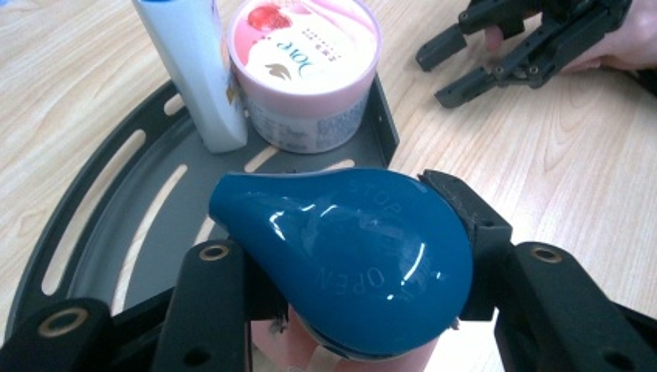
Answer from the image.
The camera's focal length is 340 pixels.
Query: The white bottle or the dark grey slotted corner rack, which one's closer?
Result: The white bottle
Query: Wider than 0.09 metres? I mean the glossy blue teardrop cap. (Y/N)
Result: N
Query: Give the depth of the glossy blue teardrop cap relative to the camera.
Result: Roughly 0.072 metres
